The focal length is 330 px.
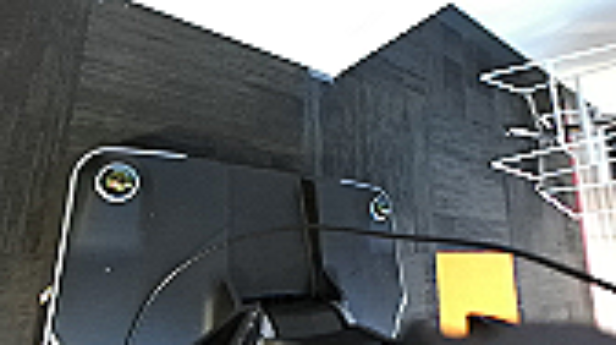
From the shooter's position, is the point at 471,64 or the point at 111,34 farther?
the point at 471,64

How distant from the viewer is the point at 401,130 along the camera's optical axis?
1.308m

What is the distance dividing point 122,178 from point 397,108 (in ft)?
3.605

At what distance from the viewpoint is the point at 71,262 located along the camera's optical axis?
16.37 inches

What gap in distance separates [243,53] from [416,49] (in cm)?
86.2

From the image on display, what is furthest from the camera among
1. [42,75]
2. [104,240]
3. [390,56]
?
[390,56]

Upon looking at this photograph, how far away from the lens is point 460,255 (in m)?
1.313

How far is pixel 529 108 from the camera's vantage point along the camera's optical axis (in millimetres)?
2111

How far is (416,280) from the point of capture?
1211mm

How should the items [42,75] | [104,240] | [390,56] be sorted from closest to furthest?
[104,240] → [42,75] → [390,56]

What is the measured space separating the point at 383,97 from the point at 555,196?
1.560 metres

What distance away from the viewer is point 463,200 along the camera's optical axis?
147.8cm

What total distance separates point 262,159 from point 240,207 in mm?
330

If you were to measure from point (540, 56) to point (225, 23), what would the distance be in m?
1.812

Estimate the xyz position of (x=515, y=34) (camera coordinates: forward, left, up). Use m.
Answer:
(1.664, -1.078, 0.748)

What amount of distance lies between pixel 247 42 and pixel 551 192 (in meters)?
2.069

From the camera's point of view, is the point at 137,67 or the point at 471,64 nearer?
the point at 137,67

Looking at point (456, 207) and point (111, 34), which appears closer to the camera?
point (111, 34)

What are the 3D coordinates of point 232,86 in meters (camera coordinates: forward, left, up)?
(0.911, 0.196, 0.265)

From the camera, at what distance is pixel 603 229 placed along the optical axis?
2290 mm

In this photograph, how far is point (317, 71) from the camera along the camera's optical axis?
1.103 meters

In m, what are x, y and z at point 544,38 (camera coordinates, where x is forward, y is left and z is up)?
(1.674, -1.235, 0.734)

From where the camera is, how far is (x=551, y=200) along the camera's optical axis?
2.051 meters
